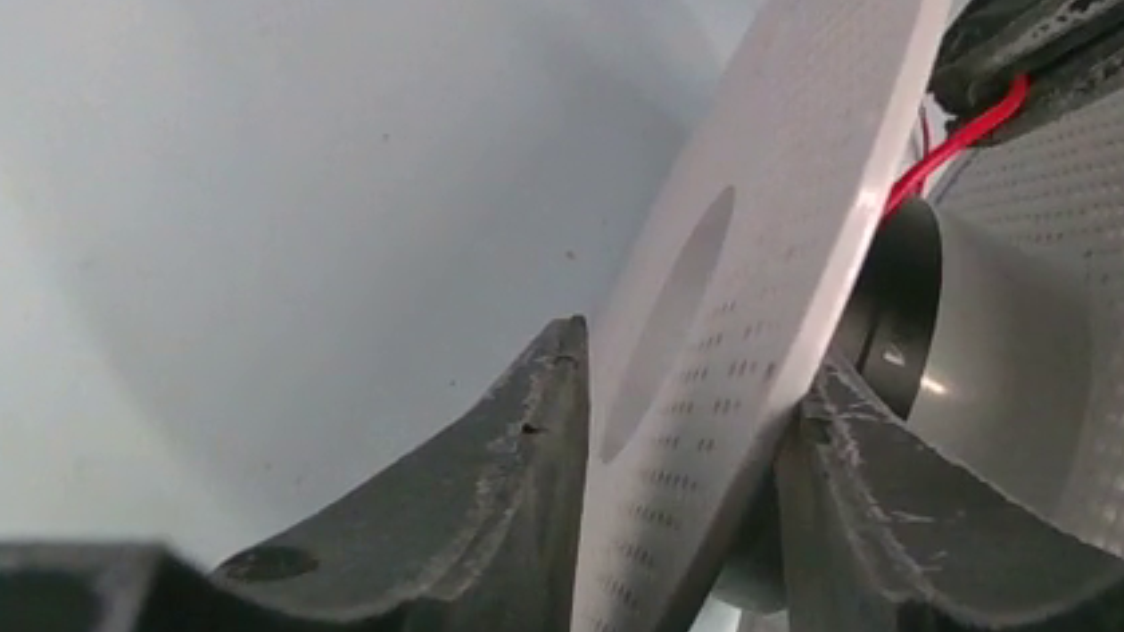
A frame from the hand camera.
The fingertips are sixteen centimetres off the table.
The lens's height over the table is thirty centimetres.
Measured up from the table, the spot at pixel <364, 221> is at zero centimetres.
